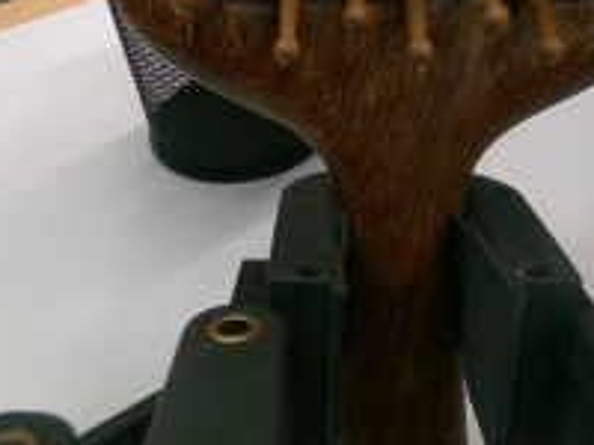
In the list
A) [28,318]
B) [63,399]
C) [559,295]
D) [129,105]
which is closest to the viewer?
[559,295]

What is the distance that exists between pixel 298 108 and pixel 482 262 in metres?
0.031

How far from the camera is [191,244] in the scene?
246 millimetres

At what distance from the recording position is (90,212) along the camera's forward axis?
26.6 cm

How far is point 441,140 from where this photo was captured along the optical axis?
84 millimetres

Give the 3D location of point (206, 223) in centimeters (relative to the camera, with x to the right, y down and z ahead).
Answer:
(-3.5, 0.0, 25.4)

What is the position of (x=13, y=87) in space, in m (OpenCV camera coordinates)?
(-0.150, -0.072, 0.345)

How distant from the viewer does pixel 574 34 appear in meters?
0.081

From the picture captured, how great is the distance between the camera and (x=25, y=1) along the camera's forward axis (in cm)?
47.5

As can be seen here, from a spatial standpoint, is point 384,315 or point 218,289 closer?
point 384,315

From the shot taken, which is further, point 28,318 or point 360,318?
point 28,318

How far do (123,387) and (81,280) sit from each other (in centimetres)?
5.2

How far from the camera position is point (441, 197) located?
8.6cm

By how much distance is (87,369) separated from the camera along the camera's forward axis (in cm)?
20.9

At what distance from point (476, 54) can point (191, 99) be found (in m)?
0.183

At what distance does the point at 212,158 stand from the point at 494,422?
204 millimetres

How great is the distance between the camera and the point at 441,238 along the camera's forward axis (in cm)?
8.7
